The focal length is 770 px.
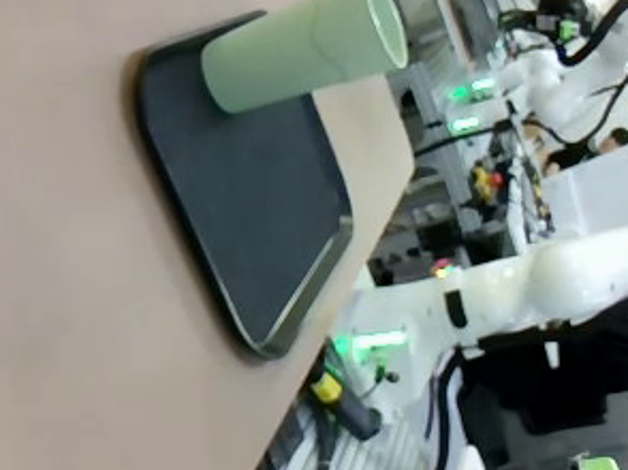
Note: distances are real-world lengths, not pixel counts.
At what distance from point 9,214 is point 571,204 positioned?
248.9 cm

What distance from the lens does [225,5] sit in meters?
0.730

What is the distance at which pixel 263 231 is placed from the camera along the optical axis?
67.8 cm

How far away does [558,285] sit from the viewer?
3.336 ft

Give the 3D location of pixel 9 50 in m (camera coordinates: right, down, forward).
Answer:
(-0.181, -0.109, 0.429)

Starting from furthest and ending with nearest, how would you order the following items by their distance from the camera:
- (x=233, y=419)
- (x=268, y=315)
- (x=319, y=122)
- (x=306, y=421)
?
1. (x=306, y=421)
2. (x=319, y=122)
3. (x=268, y=315)
4. (x=233, y=419)

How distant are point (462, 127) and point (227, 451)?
2.094 meters

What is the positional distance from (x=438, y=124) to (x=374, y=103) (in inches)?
56.29

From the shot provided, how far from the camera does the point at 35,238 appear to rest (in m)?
0.416

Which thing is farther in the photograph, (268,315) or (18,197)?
(268,315)

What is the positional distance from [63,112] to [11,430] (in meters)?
0.203

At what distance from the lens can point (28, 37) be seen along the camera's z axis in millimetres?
449

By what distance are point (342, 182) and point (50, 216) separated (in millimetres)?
475

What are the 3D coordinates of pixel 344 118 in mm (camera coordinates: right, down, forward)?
(39, -147, 979)

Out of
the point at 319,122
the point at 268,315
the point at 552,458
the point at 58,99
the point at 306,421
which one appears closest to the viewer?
the point at 58,99

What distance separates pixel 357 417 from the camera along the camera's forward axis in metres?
1.030

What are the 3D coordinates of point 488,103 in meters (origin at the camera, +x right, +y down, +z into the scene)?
(0.626, -0.470, 2.725)

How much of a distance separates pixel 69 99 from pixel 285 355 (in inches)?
10.52

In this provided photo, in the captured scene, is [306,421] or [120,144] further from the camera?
[306,421]

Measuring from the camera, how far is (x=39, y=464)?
37.3cm

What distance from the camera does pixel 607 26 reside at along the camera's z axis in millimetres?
1158

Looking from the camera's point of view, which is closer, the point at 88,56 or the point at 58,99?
the point at 58,99

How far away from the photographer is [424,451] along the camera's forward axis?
1.348m
